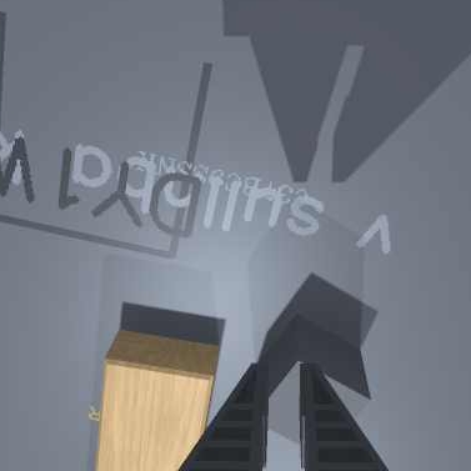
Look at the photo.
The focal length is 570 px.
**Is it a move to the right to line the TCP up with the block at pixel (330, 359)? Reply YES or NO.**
YES.

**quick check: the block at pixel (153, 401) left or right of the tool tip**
Left.

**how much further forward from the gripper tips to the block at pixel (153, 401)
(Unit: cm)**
About 4.9 centimetres.

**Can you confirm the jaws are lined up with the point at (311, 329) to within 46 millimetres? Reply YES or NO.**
YES.

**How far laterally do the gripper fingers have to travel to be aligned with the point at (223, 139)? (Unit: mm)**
Left by 22 millimetres.

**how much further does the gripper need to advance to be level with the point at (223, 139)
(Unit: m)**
About 0.072 metres.

